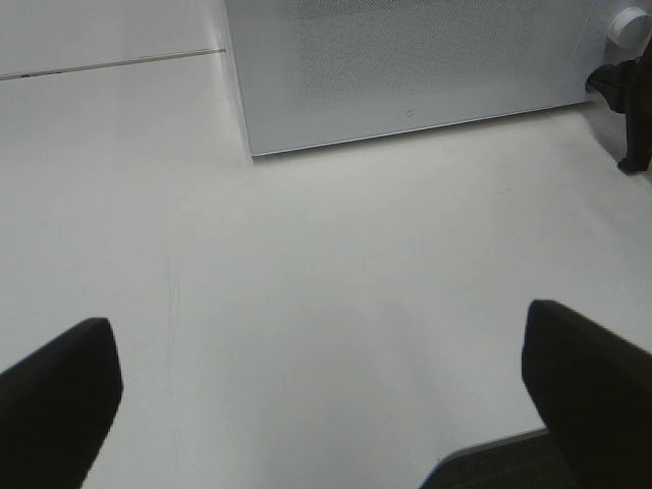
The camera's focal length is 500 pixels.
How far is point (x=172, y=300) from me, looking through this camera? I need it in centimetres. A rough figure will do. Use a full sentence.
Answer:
In this image, the depth of point (x=172, y=300) is roughly 43 centimetres.
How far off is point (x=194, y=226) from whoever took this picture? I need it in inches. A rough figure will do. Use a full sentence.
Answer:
Point (x=194, y=226) is at a depth of 19 inches.
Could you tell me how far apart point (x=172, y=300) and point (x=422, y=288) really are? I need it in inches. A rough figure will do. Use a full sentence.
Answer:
The 3D distance between point (x=172, y=300) and point (x=422, y=288) comes to 8 inches.
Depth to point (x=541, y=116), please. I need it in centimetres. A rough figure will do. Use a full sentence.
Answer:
Point (x=541, y=116) lies at roughly 58 centimetres from the camera.
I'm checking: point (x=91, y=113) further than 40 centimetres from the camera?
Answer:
yes
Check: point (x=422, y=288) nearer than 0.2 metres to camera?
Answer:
no
